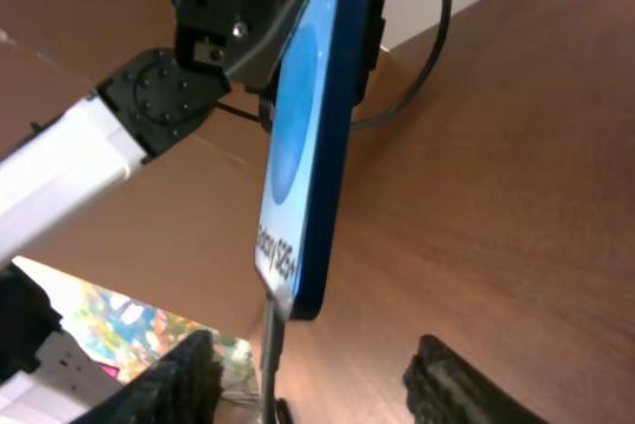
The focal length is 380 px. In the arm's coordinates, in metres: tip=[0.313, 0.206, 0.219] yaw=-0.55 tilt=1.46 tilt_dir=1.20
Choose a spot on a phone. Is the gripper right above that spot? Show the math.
Phone: pixel (319, 72)
Going straight down, the gripper lands at: (316, 351)
Error right in the image ≈ 0.048 m
Error up in the image ≈ 0.039 m
Image right, in the arm's axes = (cos(yaw), sin(yaw)) = (cos(-0.55), sin(-0.55)) = (0.853, -0.523)
Image up, in the arm's axes = (-sin(yaw), cos(yaw)) = (0.523, 0.853)
Move = error right × image right + error up × image up = 0.048 × (0.853, -0.523) + 0.039 × (0.523, 0.853) = (0.061, 0.008) m
New position = tip + move = (0.313, 0.206) + (0.061, 0.008) = (0.374, 0.214) m
Distance to move = √(0.061² + 0.008²) = 0.062 m
Lined up (within 0.02 m)? 0.062 ≥ 0.02, so no
